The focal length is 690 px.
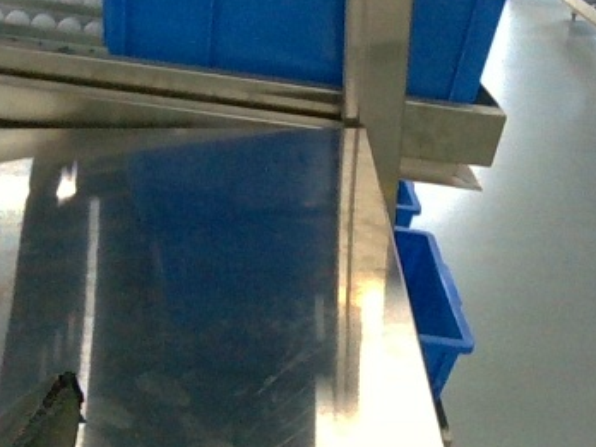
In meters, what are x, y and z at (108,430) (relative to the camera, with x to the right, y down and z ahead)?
(-0.103, 0.113, 0.370)

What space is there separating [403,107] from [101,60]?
13.38 inches

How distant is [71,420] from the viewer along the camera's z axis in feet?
0.314

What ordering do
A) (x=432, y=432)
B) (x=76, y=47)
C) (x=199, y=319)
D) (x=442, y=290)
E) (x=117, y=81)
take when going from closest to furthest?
(x=432, y=432) < (x=199, y=319) < (x=117, y=81) < (x=76, y=47) < (x=442, y=290)

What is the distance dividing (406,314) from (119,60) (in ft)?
1.591

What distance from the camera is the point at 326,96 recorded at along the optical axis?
79.1 cm

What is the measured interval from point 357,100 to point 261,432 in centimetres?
45.8

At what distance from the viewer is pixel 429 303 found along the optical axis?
1250mm

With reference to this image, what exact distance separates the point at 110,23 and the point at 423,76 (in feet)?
1.235

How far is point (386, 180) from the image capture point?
790 mm

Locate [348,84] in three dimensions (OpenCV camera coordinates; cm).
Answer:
(5.4, -14.9, 74.0)

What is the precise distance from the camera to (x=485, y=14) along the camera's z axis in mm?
782

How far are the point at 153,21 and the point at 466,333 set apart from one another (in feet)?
2.241

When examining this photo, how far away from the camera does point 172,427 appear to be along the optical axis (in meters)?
0.372

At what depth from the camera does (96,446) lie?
360mm

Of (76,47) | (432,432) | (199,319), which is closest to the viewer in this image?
(432,432)

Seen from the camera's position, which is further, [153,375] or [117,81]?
[117,81]

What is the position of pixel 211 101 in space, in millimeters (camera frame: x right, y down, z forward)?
(-99, -140, 790)

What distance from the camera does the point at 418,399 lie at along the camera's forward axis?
15.47 inches

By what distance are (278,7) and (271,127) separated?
145mm

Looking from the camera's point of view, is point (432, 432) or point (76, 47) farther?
point (76, 47)

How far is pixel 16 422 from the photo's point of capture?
0.084m
